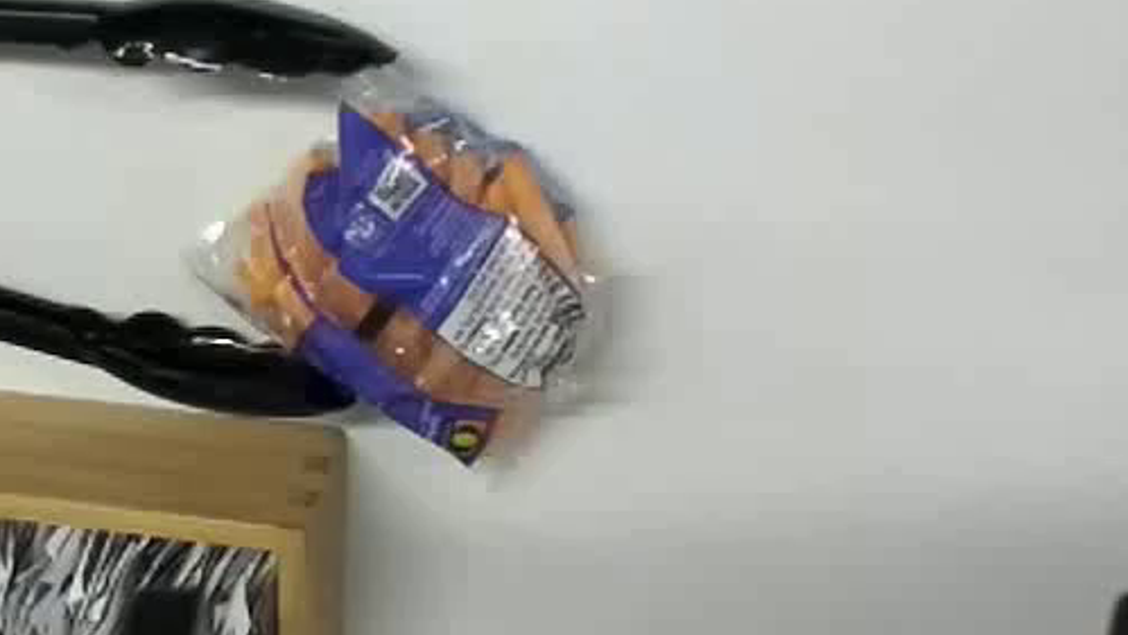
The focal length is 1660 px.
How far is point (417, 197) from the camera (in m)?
0.433
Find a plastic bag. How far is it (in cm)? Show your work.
Position in the image: (398, 258)
Edge pixels: (292, 167), (570, 364)
Span in the image = √((570 − 292)² + (364 − 167)²) = 341 px
Actual span ≈ 9.2 cm
Distance = focal length × actual span ÷ span in the image = 1660 × 9.2 ÷ 341 = 44.8 cm
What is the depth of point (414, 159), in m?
0.432
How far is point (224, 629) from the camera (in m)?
0.473
